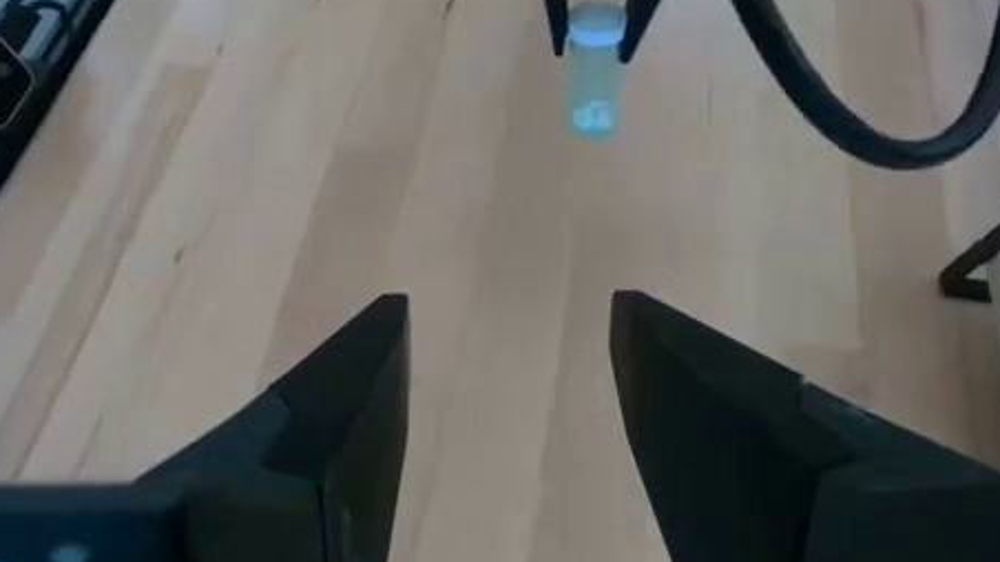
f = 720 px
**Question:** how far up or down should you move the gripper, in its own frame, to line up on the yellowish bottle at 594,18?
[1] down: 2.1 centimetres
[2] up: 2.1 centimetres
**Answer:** [2] up: 2.1 centimetres

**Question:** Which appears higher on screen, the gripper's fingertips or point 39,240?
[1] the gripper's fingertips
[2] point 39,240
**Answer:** [2] point 39,240

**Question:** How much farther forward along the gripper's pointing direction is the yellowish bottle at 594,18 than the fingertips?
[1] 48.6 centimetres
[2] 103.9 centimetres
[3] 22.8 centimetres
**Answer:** [3] 22.8 centimetres

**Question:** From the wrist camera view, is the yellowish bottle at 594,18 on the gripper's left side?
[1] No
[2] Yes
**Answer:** [1] No

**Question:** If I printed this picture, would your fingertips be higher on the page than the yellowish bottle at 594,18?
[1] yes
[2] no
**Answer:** [2] no

